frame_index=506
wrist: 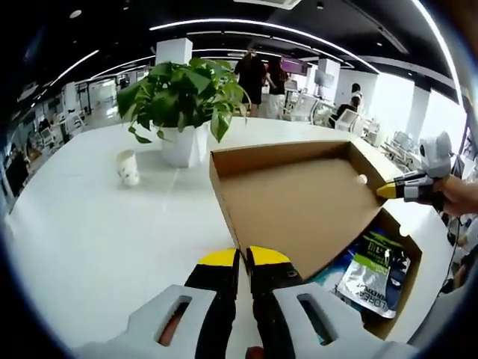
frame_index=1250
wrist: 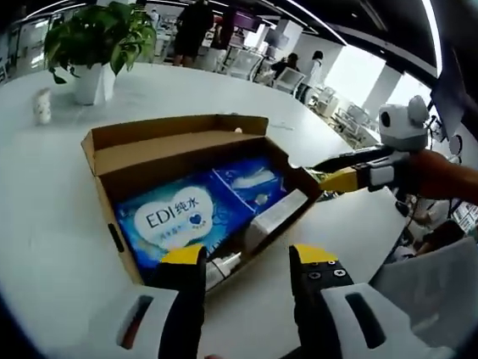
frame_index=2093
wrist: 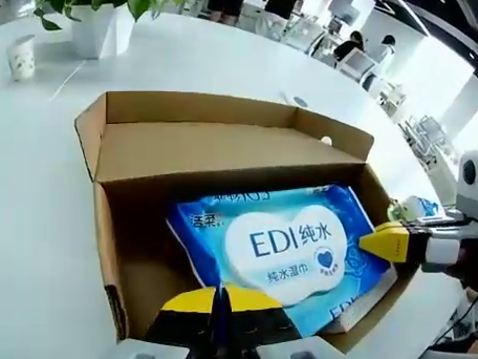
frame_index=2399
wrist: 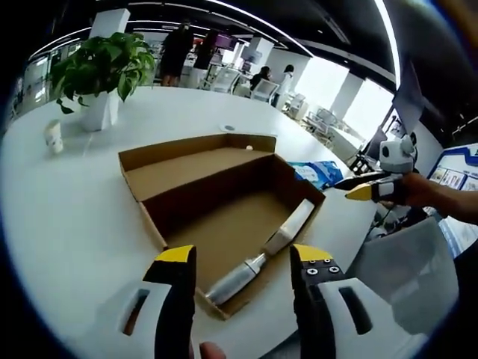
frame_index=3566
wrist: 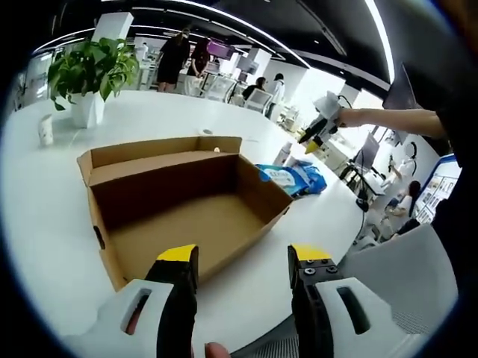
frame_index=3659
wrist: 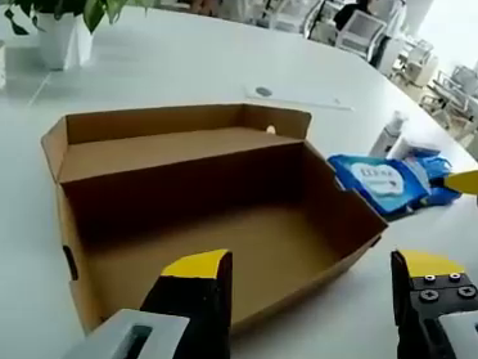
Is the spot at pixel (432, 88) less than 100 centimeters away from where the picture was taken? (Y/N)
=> N
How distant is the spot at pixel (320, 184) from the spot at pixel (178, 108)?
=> 23.3 centimeters
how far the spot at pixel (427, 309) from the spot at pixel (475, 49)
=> 561.6 centimeters
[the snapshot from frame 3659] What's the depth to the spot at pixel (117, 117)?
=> 34.9 centimeters
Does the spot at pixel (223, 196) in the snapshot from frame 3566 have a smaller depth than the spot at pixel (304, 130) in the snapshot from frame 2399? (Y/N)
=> Y
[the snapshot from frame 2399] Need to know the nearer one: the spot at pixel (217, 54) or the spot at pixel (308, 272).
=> the spot at pixel (308, 272)
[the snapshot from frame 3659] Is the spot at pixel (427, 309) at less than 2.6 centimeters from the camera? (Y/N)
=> N
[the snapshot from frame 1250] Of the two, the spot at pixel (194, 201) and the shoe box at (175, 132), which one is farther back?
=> the shoe box at (175, 132)
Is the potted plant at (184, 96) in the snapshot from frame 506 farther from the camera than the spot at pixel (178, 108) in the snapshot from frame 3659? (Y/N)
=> N
